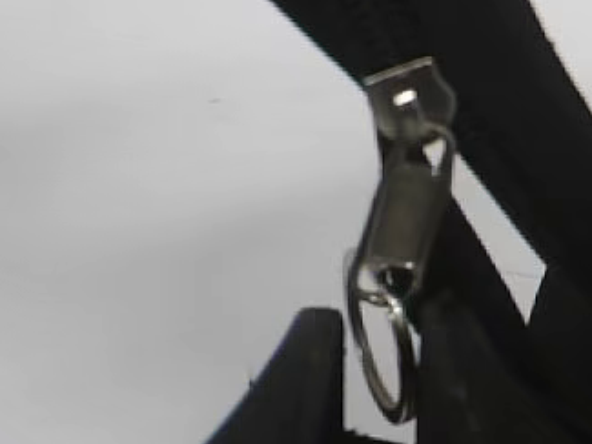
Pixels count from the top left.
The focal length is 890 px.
- the point at (84, 284) depth (from camera): 355 mm.
- depth at the point at (15, 404): 332 mm.
- the point at (10, 268) camera distance: 361 mm.
- depth of the point at (235, 128): 389 mm.
